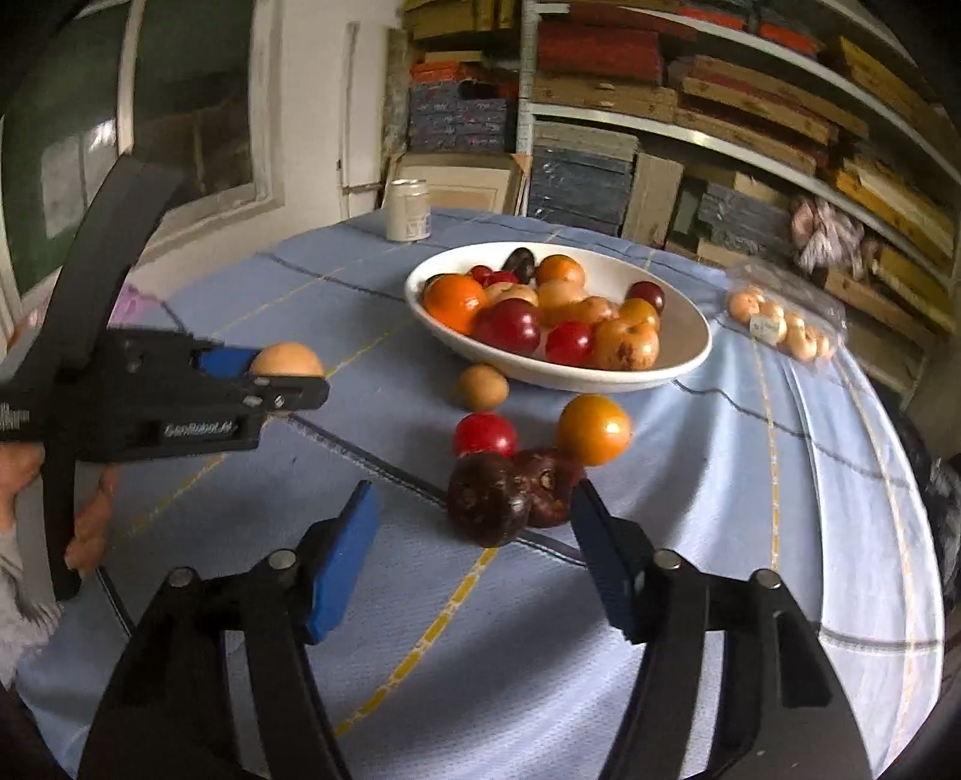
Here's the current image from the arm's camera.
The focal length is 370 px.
(1) Determine if the white bowl at [685, 334] sits right or left of the dark purple fruit at [488, 502] in the picture.
Solution: right
(2) left or right: which way does the small red tomato at [482, 431] go to reach the white bowl at [685, 334]?
Solution: right
(3) Is the measured width of the dark purple fruit at [488, 502] below 2 centimetres? Yes or no?
Solution: no
